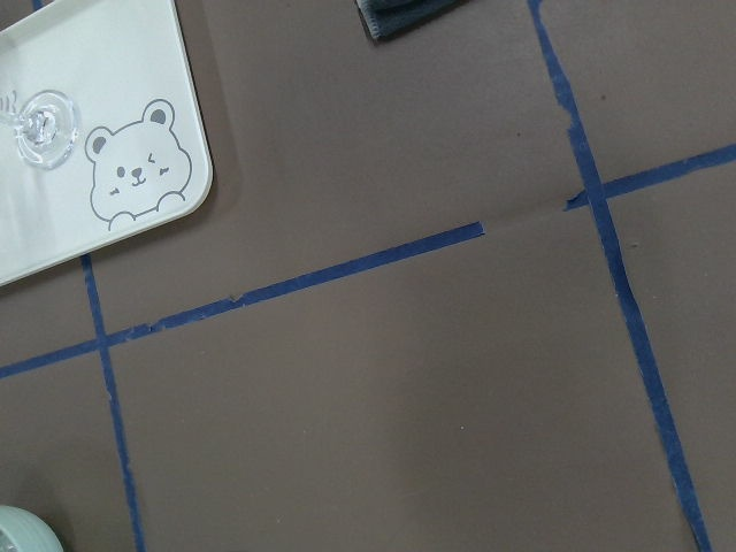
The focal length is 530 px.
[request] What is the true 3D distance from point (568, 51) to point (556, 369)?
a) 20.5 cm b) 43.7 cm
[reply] a)
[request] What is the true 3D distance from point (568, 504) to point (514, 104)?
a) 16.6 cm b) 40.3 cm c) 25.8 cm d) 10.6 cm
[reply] c)
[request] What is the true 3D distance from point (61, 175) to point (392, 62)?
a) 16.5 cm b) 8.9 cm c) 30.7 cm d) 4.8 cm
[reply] c)
